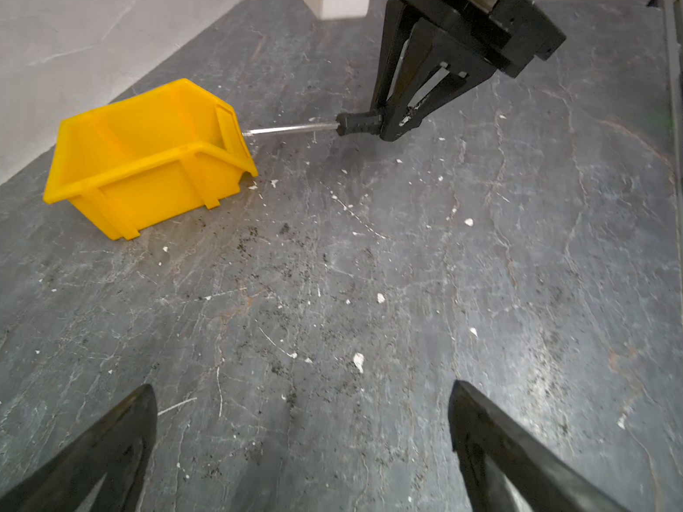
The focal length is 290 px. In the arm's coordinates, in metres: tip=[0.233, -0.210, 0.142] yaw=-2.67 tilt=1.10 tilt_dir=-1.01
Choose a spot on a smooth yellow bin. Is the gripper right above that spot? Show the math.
Smooth yellow bin: pixel (153, 166)
Spot straight below the gripper: (332, 440)
Offset right in the image ≈ -0.142 m
Offset up in the image ≈ 0.193 m
Image right, in the arm's axes = (cos(yaw), sin(yaw)) = (cos(-2.67), sin(-2.67)) = (-0.891, -0.454)
Image up, in the arm's axes = (-sin(yaw), cos(yaw)) = (0.454, -0.891)
Move = offset right × image right + offset up × image up = -0.142 × (-0.891, -0.454) + 0.193 × (0.454, -0.891) = (0.214, -0.107) m
Target = tip + move = (0.233, -0.210) + (0.214, -0.107) = (0.447, -0.317) m
Distance to move = √(0.214² + (-0.107)²) = 0.239 m
Lined up (within 0.02 m)? 0.239 ≥ 0.02, so no
